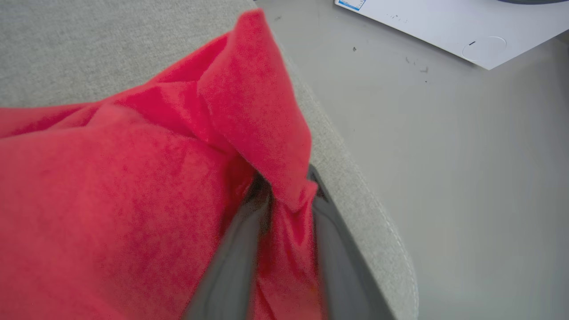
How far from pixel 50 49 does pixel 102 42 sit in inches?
1.09

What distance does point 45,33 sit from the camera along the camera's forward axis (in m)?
0.12

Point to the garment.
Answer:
(133, 178)

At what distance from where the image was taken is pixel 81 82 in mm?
116

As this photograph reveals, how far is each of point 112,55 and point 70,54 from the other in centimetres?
2.2

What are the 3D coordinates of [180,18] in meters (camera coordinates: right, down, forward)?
(-0.071, -0.097, 0.147)

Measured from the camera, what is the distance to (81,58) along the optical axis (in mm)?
120

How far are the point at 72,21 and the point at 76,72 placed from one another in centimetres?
3.8

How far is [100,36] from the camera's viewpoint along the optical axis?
0.416 feet

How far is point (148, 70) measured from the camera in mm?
129

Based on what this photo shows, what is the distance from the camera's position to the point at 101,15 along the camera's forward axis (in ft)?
0.43

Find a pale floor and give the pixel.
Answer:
(444, 156)

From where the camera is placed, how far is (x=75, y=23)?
0.409ft

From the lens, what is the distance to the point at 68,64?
117mm

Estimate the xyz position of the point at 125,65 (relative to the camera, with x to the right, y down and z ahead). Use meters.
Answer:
(-0.094, -0.055, 0.126)
